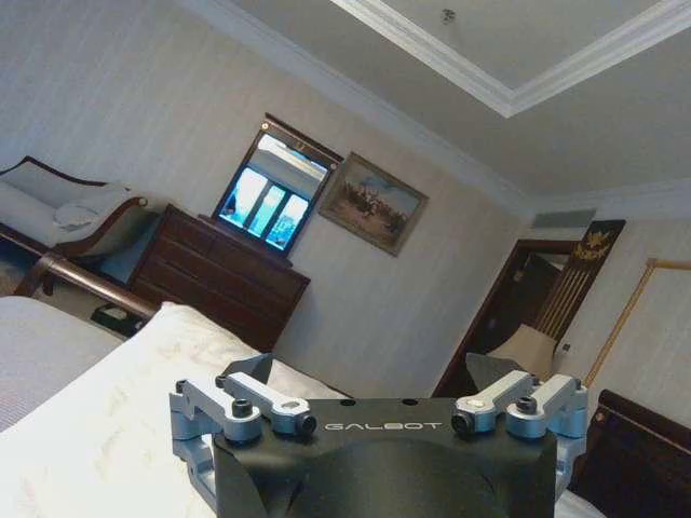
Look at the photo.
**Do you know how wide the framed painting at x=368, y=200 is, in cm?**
80.3 cm

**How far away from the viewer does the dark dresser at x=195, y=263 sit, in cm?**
303.3 cm

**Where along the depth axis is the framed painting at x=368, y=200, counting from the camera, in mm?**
3672 mm

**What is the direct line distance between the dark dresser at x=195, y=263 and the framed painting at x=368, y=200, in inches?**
59.9 in

